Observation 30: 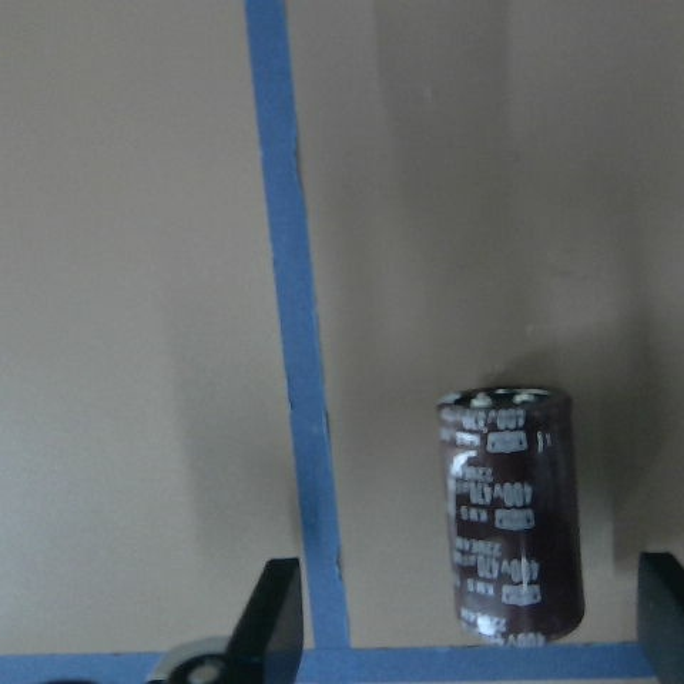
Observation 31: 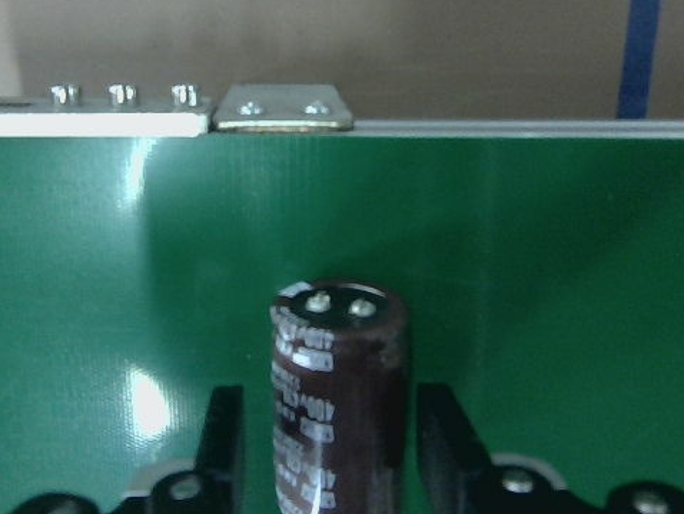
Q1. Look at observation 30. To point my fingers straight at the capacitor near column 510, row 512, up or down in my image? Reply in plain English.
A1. From the wrist cam's viewpoint, getting the tool on the capacitor near column 510, row 512 means going up.

